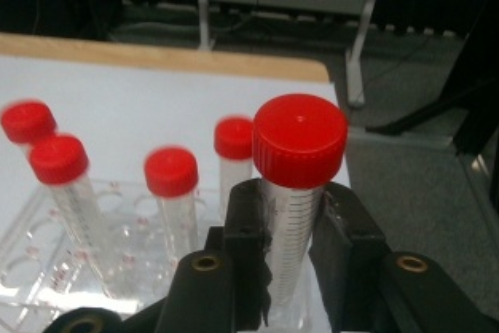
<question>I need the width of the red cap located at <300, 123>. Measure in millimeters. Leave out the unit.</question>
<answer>17</answer>
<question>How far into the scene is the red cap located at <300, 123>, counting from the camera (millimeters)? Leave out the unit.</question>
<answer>65</answer>
